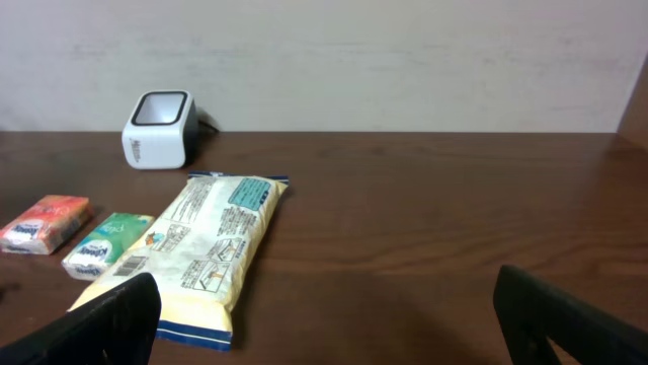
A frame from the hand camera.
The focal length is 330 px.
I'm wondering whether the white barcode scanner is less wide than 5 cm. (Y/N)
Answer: N
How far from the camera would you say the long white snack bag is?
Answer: I'd estimate 29.1 cm.
